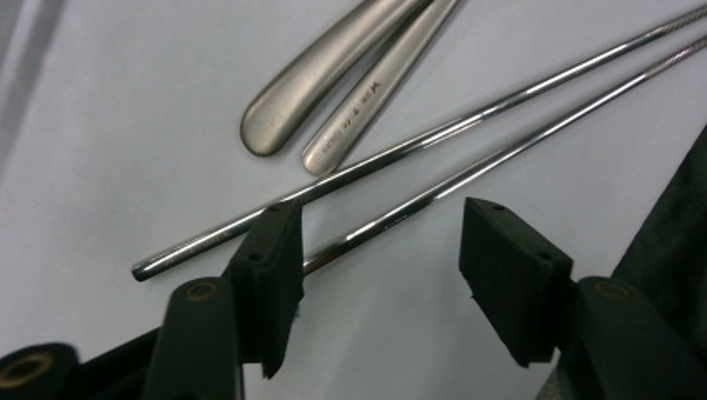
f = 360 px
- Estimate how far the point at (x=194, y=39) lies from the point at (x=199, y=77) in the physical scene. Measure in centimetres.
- 1.3 centimetres
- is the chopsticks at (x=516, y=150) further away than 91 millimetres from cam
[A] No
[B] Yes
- [B]
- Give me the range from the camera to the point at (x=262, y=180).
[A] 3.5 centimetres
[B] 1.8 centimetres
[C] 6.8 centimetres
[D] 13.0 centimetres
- [D]
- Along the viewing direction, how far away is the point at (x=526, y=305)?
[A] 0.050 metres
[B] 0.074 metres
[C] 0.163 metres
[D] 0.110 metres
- [B]
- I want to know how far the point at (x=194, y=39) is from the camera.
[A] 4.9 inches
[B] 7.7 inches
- [A]
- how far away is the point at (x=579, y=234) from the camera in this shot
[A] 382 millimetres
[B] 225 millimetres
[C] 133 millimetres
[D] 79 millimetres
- [C]
